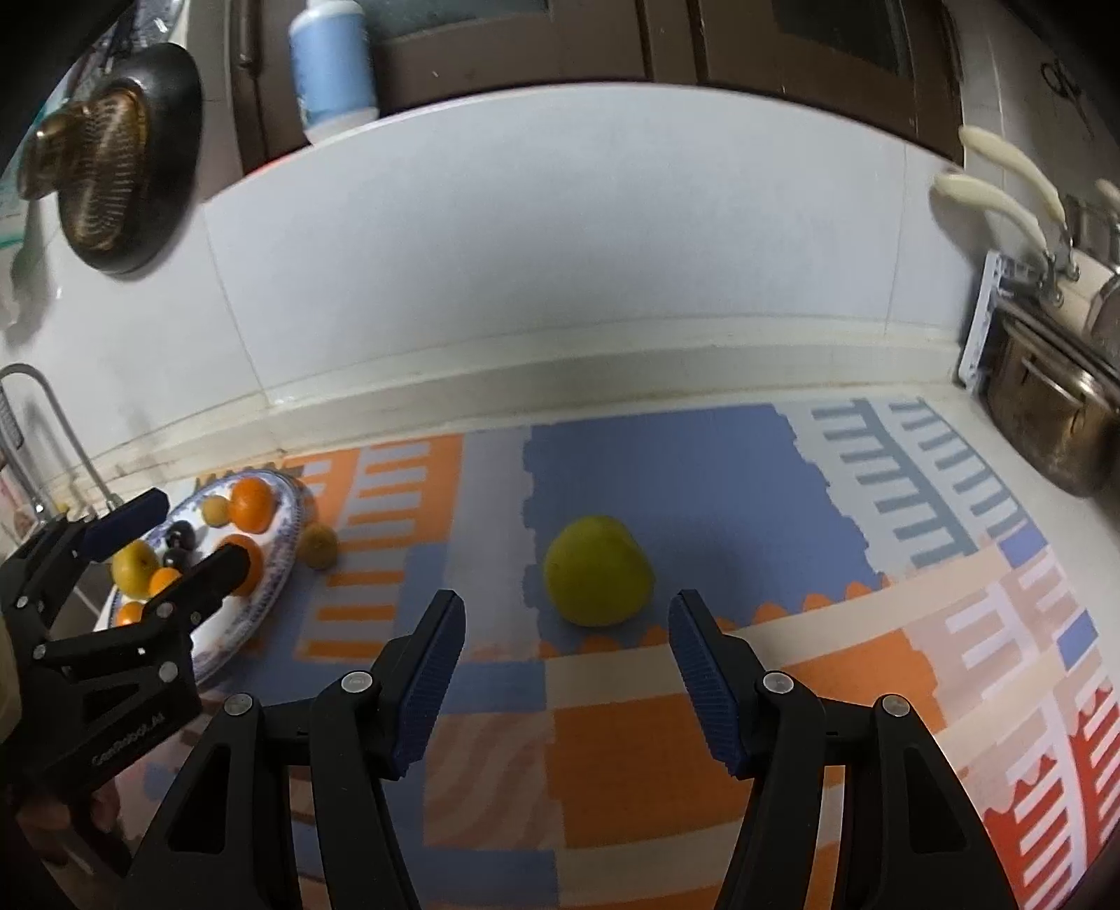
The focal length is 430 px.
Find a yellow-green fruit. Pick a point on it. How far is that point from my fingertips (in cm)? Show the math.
Where the fingertips would meet: at (570, 601), depth ~ 12.9 cm
Yellow-green fruit: at (599, 571), depth ~ 17.3 cm
Forward = object depth - fingertip depth = 17.3 - 12.9 = 4.4 cm
Right of the fingertips ~ 1.2 cm
Down from the fingertips ~ 0.0 cm
Straight-line distance = sqrt(forward**2 + right**2 + down**2) = sqrt(4.4**2 + 1.2**2 + 0.0**2) = 4.6 cm
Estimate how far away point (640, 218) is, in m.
0.259
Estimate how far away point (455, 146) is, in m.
0.215
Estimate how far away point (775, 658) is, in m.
0.168
